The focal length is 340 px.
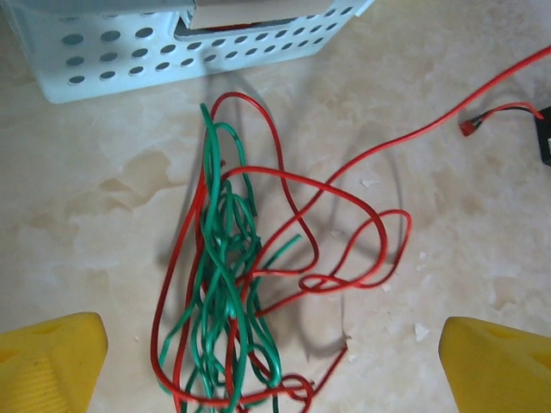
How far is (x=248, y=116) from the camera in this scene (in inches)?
8.94

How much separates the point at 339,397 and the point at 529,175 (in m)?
0.321

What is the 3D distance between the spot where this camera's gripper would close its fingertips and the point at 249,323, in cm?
8.9

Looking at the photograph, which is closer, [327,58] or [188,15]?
[188,15]

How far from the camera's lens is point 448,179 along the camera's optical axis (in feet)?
0.982

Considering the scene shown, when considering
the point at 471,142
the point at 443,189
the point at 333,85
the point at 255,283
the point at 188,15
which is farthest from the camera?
the point at 471,142

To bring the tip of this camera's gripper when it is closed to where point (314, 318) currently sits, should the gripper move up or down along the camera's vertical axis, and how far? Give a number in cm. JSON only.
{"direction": "down", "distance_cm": 3.4}

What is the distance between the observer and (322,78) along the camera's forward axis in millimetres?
265

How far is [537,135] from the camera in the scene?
38.7cm

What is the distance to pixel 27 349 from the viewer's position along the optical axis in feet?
0.229

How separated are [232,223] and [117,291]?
6.7 centimetres

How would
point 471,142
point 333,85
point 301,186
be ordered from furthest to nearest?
1. point 471,142
2. point 333,85
3. point 301,186

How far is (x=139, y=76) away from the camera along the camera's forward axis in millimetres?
182

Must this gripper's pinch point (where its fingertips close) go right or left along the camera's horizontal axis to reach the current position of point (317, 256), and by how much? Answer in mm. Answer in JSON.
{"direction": "right", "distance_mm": 30}

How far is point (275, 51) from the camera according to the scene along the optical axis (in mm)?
227

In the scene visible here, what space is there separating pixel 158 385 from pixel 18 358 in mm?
114

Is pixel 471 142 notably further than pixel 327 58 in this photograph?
Yes

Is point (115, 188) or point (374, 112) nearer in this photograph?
point (115, 188)

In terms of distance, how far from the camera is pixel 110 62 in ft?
0.520

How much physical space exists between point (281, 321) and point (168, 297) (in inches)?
2.66

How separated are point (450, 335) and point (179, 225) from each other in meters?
0.143

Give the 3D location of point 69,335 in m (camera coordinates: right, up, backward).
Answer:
(-0.047, -0.030, -0.079)

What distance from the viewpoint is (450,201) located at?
0.293 m

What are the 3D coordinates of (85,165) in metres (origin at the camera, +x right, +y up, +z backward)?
(-0.097, 0.023, -0.177)

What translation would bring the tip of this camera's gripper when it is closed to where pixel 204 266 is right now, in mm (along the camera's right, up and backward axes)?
(-35, 4, -85)

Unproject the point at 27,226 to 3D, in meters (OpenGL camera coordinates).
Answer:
(-0.115, -0.008, -0.159)

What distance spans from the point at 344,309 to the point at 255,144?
12.3 cm
